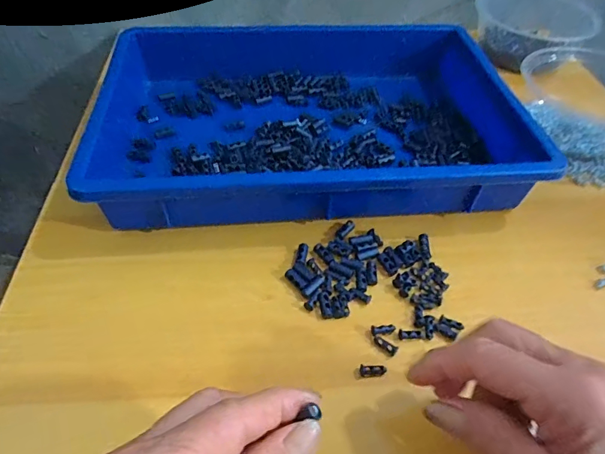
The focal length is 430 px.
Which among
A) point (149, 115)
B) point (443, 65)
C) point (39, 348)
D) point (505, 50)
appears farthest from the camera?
point (505, 50)

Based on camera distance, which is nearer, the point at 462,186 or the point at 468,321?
the point at 468,321

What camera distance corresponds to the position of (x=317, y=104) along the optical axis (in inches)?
18.08

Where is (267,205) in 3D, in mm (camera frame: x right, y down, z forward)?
(-27, -17, 332)

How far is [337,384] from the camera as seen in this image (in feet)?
0.895

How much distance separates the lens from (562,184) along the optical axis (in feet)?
1.336

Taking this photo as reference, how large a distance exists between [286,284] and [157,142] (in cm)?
19.3

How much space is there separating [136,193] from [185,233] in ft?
0.183

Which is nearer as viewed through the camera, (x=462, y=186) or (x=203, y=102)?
(x=462, y=186)

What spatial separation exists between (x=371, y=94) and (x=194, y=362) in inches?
13.26

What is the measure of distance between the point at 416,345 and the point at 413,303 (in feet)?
0.105

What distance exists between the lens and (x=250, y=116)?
1.426 ft

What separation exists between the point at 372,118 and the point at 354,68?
8.5cm

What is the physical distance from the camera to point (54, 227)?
1.122ft

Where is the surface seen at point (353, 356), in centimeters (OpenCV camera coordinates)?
(3.4, 8.5, 28.4)

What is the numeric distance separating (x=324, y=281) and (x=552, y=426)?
17.0 centimetres

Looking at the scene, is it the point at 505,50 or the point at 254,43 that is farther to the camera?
the point at 505,50

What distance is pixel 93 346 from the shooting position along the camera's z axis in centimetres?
28.0

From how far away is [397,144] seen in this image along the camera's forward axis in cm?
41.8

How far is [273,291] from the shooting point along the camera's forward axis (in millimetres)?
315

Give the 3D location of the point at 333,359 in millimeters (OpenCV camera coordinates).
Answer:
(21, 87, 283)

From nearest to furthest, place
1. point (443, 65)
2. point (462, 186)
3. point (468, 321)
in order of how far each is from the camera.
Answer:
point (468, 321) → point (462, 186) → point (443, 65)

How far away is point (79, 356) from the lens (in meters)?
0.274
